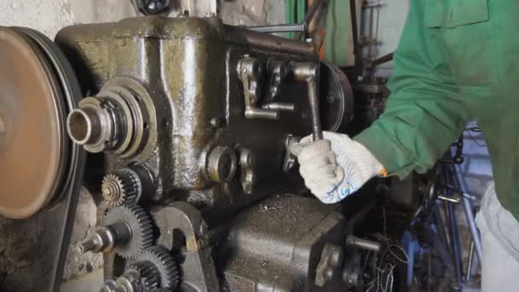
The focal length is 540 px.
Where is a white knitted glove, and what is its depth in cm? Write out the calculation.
Location: (335, 166)
Opposite edges: (290, 151), (381, 173)
Size in the image = sqrt((381 - 290)^2 + (173 - 151)^2) = 94 px
Physical size: about 17.1 cm
Depth = focal length * physical size / size in the image = 540 * 17.1 / 94 = 98.2 cm
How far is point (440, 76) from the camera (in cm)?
104.1
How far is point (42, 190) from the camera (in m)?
0.85
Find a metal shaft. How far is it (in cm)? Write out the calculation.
Location: (312, 93)
Opposite edges: (305, 63), (320, 139)
Size in the image = sqrt((320 - 305)^2 + (139 - 63)^2) = 77 px
Physical size: about 13.5 cm
Depth = focal length * physical size / size in the image = 540 * 13.5 / 77 = 94.7 cm
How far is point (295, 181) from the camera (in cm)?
117.0
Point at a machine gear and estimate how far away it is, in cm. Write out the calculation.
Location: (136, 228)
Opposite edges: (123, 205), (140, 252)
Size in the image = sqrt((140 - 123)^2 + (252 - 205)^2) = 50 px
Physical size: about 7.6 cm
Depth = focal length * physical size / size in the image = 540 * 7.6 / 50 = 82.1 cm
